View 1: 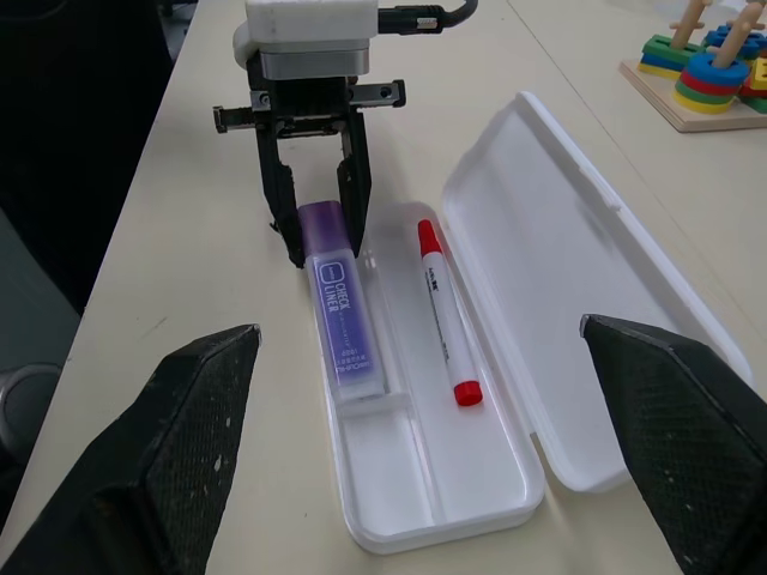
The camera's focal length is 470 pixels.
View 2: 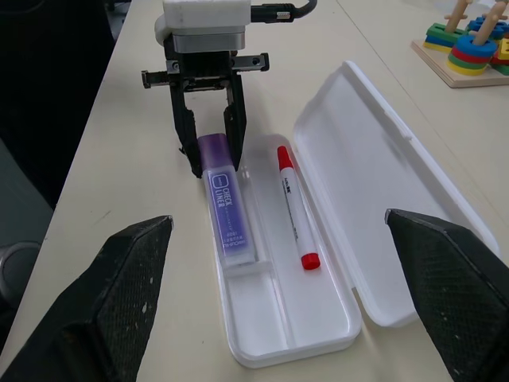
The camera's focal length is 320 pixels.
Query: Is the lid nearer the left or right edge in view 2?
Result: right
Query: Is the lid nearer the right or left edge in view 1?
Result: right
